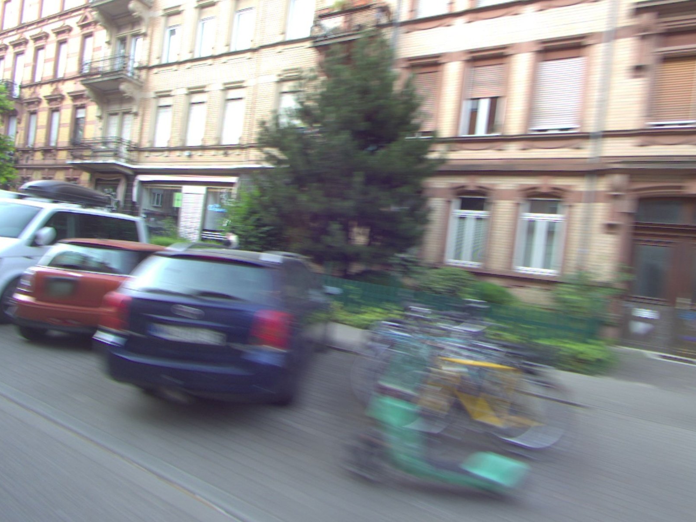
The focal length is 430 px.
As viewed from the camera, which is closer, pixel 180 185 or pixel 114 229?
pixel 114 229

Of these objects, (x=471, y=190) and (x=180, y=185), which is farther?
(x=180, y=185)

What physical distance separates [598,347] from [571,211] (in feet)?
15.6

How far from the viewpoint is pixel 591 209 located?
10.8 metres

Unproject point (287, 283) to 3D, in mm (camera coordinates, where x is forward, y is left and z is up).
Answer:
(4163, 586, -214)

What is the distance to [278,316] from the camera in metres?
3.72

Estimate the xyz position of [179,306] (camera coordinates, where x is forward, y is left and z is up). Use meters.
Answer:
(3.52, 1.38, -0.36)

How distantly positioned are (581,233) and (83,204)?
37.1 feet

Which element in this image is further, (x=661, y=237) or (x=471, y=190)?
(x=471, y=190)

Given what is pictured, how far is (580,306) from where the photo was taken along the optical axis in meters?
8.13

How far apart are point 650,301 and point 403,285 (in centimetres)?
592

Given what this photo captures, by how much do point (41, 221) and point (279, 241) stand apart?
6258 mm

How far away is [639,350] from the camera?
10.0 meters

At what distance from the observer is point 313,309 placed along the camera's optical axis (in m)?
4.77

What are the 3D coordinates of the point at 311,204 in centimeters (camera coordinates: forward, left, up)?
(970, 82, 121)

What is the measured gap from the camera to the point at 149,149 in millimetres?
19372

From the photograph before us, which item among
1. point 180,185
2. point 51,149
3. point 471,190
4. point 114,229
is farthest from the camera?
point 51,149

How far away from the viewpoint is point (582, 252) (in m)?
10.7

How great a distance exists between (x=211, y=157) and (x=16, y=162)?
16.0 meters

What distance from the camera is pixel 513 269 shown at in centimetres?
1154

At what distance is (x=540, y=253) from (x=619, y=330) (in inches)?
103

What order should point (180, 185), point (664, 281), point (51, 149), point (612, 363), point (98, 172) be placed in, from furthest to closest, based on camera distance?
point (51, 149)
point (98, 172)
point (180, 185)
point (664, 281)
point (612, 363)

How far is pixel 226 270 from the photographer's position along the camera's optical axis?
3833mm
